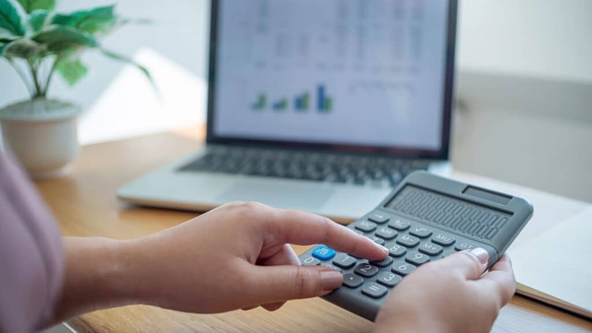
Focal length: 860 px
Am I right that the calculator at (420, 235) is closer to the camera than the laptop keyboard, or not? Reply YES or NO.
YES

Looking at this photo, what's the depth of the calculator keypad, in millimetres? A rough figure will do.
557mm

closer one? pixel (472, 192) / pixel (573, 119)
pixel (472, 192)

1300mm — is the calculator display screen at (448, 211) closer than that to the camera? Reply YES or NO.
YES

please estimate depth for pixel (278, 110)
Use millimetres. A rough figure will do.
853mm

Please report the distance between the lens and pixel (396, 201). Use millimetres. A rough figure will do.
623mm

